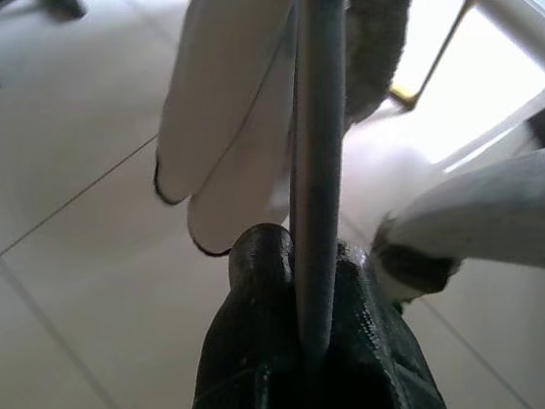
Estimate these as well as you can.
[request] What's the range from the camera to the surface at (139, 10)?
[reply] The surface at (139, 10) has a depth from the camera of 889 millimetres.
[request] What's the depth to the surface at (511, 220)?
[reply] The camera is separated from the surface at (511, 220) by 321 millimetres.
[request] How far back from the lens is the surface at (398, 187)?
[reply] The distance from the camera to the surface at (398, 187) is 921 millimetres.
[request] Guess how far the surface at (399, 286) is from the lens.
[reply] The surface at (399, 286) has a depth from the camera of 457 millimetres.
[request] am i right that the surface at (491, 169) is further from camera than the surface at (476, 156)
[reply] no
